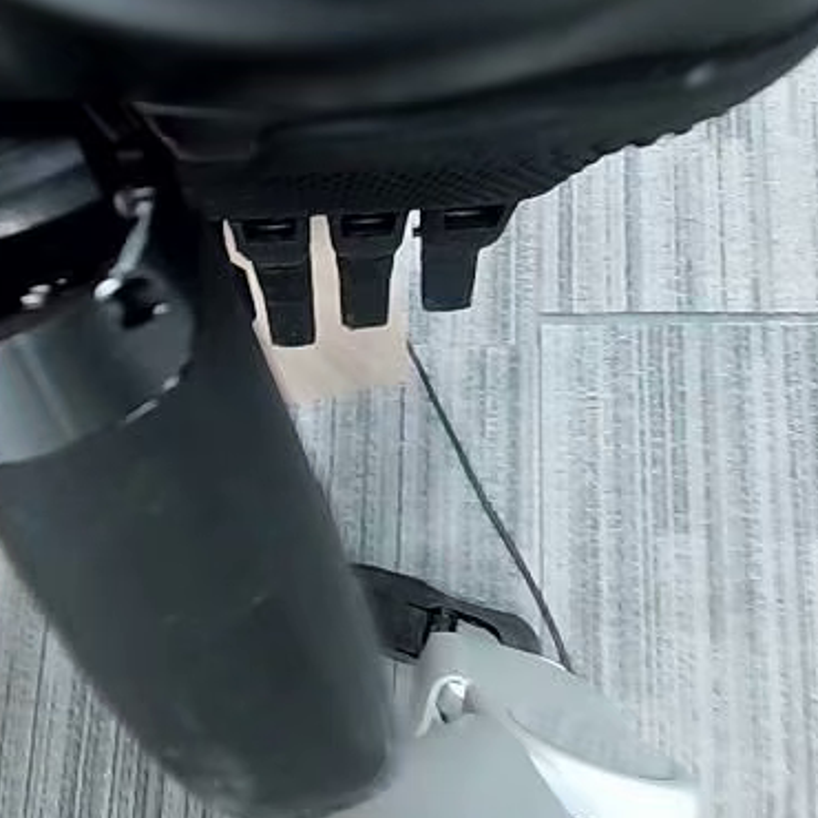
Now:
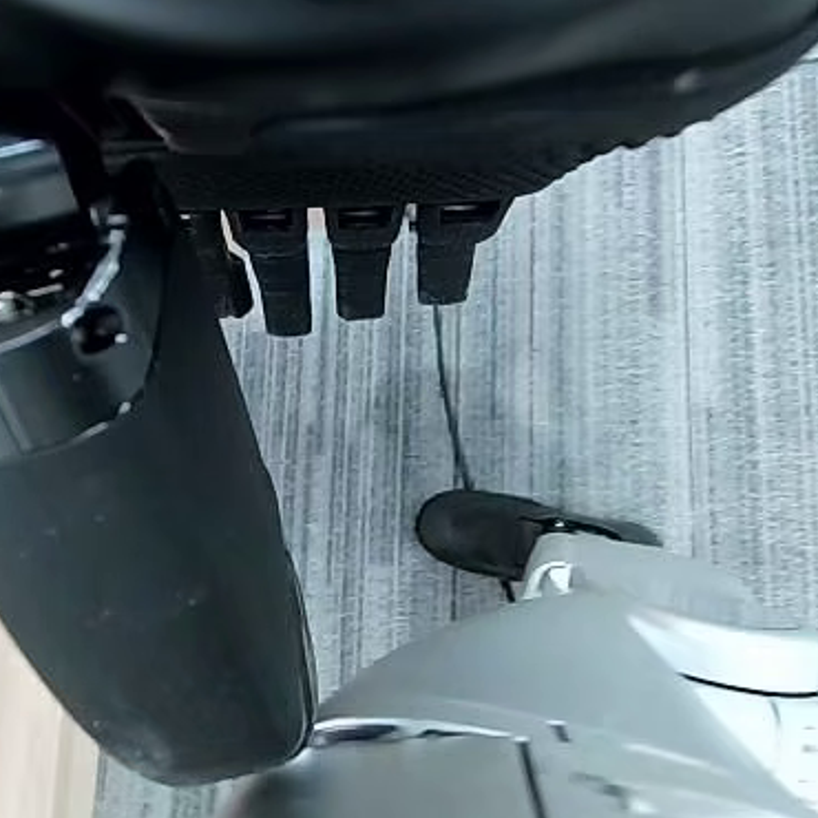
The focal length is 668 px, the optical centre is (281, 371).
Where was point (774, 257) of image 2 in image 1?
[623, 506]
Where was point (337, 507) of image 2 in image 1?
hidden
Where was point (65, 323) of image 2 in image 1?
moved
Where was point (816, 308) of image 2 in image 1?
[658, 562]
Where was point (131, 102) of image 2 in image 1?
on the gripper
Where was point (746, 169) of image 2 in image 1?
[600, 415]
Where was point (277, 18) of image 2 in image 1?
on the gripper
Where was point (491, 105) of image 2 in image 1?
on the gripper
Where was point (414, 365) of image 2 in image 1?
hidden
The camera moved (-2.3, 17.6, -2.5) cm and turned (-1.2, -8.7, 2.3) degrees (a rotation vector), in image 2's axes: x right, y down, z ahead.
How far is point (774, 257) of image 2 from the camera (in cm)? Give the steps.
Same point in image 1: (623, 506)
Lens distortion: small
Without the rotation = (623, 506) rotated by (1.2, 8.7, -2.3) degrees = (767, 487)
Disparity in y = 487 - 257 = 230 px
Pixels from centre = 487 - 371 = 116 px
Depth = (focal length * move down - pixels from centre * move ahead) / disparity = (668 * 17.6 - 116 * (-2.5)) / 230 = (11756.8 - (-290)) / 230 = 12046.8 / 230 = 52.4 cm
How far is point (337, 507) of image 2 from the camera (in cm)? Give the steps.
Same point in image 1: hidden, so can't triangulate
Depth by eye ≈ 61.3 cm
